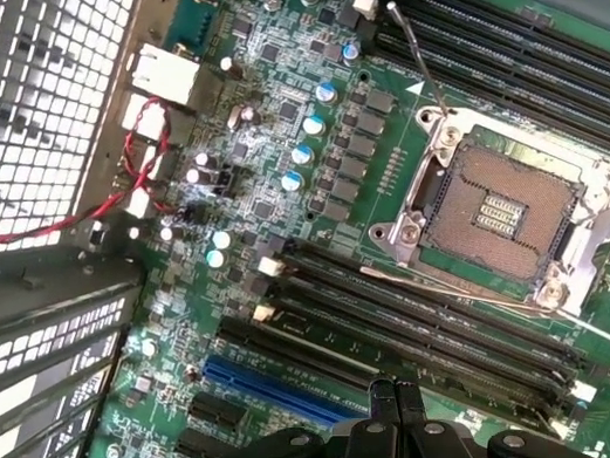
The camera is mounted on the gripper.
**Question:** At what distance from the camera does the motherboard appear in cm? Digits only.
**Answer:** 20.7

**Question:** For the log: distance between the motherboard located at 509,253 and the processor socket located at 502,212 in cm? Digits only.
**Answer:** 1.9

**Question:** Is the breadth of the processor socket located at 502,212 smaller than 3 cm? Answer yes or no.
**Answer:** No.

